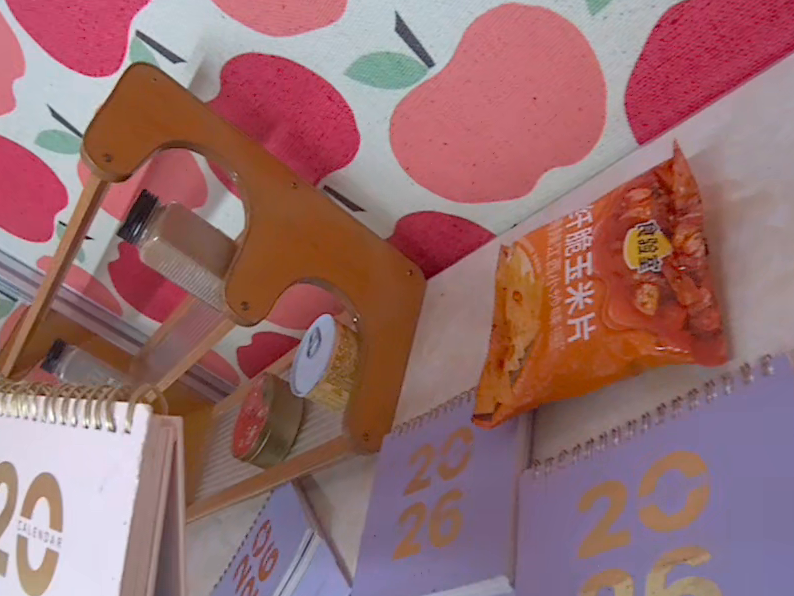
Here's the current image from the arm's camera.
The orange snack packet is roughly 126 mm across.
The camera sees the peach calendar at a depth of 197 mm.
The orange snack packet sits 355 mm from the camera.
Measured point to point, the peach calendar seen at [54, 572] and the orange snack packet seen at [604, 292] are 288 mm apart.
